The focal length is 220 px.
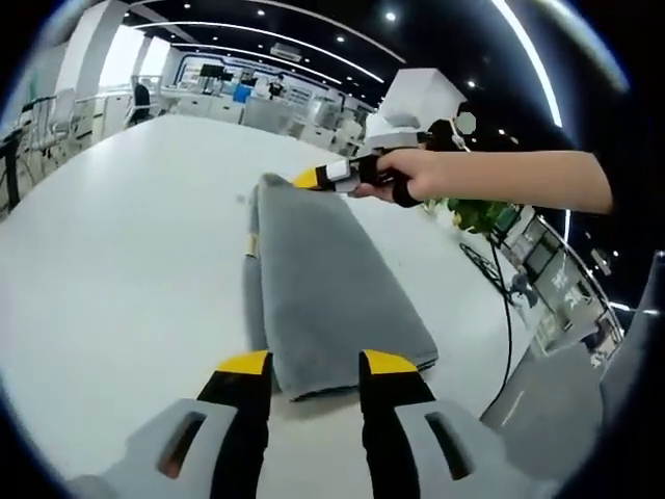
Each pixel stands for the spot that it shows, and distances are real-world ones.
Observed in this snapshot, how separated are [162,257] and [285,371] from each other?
0.157 m

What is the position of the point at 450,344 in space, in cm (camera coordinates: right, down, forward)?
(17.4, 12.6, 24.9)

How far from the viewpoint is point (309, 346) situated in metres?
0.148

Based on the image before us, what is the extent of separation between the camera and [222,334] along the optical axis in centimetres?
14.9

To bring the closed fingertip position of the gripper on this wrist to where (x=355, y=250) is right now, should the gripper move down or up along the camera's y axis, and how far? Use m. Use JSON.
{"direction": "up", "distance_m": 0.055}

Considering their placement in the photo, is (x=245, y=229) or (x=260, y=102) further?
(x=260, y=102)

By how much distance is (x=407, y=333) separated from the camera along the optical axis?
7.80 inches

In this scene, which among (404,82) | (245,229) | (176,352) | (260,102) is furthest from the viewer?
(404,82)

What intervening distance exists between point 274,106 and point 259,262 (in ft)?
8.176

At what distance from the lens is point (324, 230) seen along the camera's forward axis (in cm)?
30.0

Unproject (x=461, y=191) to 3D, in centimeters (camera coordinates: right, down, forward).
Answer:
(14.6, -6.6, 19.5)

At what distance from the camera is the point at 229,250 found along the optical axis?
0.223 m

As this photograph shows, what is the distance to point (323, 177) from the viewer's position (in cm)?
29.4

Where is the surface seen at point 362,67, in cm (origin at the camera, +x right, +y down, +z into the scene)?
(89.3, -443.5, 378.7)

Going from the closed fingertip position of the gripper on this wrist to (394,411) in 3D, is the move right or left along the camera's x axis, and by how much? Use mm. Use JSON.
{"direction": "right", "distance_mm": 26}

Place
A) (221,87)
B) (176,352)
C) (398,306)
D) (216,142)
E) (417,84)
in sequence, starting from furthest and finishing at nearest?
(221,87)
(417,84)
(216,142)
(398,306)
(176,352)

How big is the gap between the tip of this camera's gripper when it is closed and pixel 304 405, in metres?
0.061

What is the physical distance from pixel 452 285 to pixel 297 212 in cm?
34.3

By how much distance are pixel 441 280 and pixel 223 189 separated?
43.3 cm

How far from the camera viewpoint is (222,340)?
0.145 m

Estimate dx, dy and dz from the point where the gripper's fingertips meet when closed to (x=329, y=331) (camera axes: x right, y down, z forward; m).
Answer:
(0.007, 0.011, 0.043)

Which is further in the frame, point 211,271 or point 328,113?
point 328,113

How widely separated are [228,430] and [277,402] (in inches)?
3.83

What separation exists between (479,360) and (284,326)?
301 millimetres

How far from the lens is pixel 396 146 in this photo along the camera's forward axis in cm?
23.9

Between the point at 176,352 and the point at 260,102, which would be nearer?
the point at 176,352

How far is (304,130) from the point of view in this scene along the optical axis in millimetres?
2418
